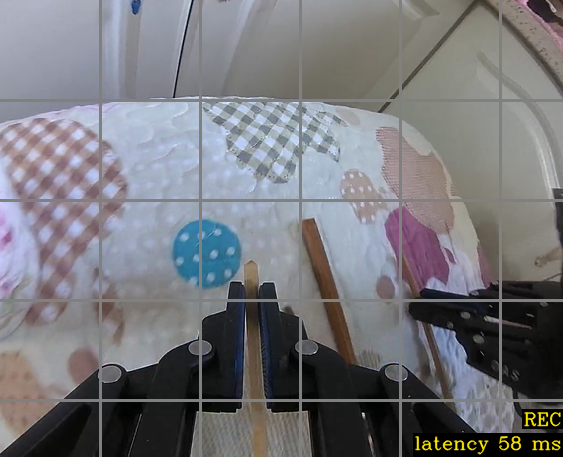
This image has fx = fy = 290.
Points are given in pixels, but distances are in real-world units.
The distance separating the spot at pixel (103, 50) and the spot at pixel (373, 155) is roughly 34.0 centimetres.
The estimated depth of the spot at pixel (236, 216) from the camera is 18.3 centimetres.
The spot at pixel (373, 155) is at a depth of 26.5 centimetres.
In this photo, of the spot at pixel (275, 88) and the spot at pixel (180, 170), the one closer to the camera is the spot at pixel (180, 170).
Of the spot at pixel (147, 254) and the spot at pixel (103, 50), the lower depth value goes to the spot at pixel (147, 254).
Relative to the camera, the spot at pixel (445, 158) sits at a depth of 48.5 centimetres.
